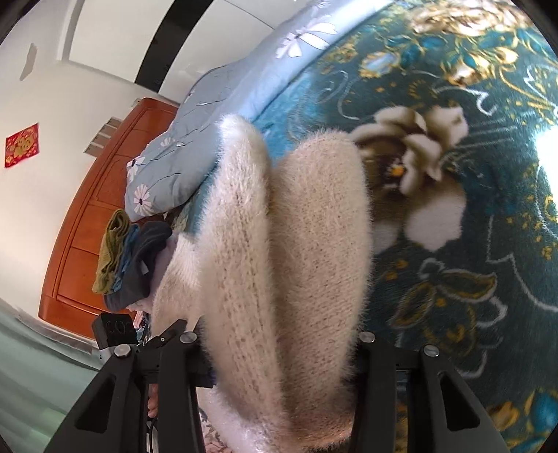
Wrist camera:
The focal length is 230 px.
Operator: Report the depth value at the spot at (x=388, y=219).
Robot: 159 millimeters.
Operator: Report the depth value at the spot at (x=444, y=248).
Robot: 115 millimeters.
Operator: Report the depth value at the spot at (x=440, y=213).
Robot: 124 millimeters.
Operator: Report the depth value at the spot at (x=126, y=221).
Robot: 483 millimeters.
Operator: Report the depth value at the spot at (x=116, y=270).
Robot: 430 millimeters.
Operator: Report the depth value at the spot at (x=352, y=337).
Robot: 73 millimeters.
